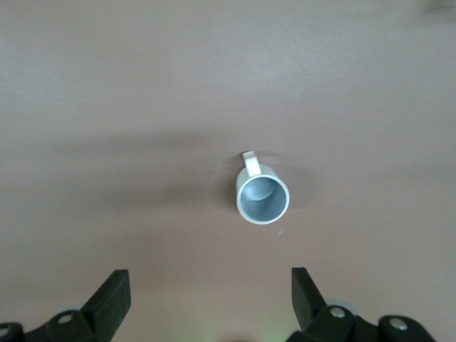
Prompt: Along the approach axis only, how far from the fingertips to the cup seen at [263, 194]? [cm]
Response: 34.4 cm

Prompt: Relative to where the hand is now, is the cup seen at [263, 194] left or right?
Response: Right

